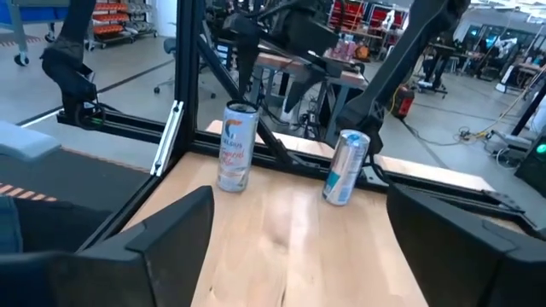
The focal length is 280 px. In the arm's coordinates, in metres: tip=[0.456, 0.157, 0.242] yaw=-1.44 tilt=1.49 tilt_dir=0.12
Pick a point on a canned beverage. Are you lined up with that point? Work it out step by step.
Canned beverage: at (353, 141)
Going straight down, the gripper lands: below the image
Gap right in the image: about 0.146 m
Gap up in the image: about 0.341 m
Image right, in the arm's axes = (cos(yaw), sin(yaw)) = (cos(-1.44), sin(-1.44)) = (0.130, -0.991)
Image up, in the arm's axes = (-sin(yaw), cos(yaw)) = (0.991, 0.130)
Move = gap right * image right + gap up * image up = 0.146 * (0.130, -0.991) + 0.341 * (0.991, 0.130) = (0.357, -0.100) m
Goal = tip + move = (0.456, 0.157) + (0.357, -0.100) = (0.813, 0.057) m
Length of the move = sqrt(0.357^2 + (-0.100)^2) = 0.371 m
Lined up (within 0.02 m)? 0.371 >= 0.02, so no
